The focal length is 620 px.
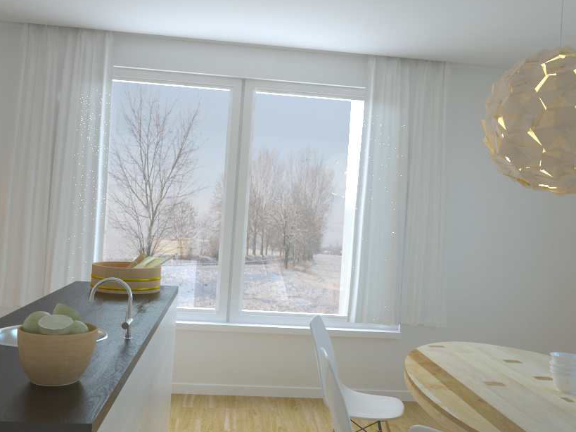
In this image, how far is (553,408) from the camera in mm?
2498

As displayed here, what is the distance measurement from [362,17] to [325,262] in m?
1.96

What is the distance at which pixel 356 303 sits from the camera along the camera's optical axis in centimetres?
483

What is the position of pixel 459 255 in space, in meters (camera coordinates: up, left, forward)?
(-0.32, -1.38, 5.01)

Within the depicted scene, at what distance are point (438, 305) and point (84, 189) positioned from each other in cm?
285

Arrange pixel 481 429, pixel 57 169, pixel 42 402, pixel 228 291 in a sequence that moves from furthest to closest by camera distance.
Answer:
pixel 228 291 > pixel 57 169 > pixel 481 429 > pixel 42 402

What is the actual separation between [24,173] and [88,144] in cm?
51

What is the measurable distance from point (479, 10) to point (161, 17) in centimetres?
207

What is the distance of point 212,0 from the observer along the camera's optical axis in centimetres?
378

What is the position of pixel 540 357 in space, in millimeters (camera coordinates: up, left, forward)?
(-782, -1401, 3462)

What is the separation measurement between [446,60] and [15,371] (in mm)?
4041

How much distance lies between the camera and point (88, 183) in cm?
466

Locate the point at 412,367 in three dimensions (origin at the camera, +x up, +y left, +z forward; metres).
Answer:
(-0.73, -0.60, 3.03)

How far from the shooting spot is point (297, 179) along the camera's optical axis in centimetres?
497

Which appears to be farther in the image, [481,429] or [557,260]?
[557,260]

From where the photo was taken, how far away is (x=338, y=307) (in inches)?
197

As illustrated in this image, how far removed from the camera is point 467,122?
500 cm

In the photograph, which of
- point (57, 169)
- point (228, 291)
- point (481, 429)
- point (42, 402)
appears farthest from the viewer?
point (228, 291)

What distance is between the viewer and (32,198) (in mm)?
4616

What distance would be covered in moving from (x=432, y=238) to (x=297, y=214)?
42.7 inches

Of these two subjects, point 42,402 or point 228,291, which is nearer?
point 42,402

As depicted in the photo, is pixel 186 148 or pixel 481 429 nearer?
pixel 481 429

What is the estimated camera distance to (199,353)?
15.8 ft
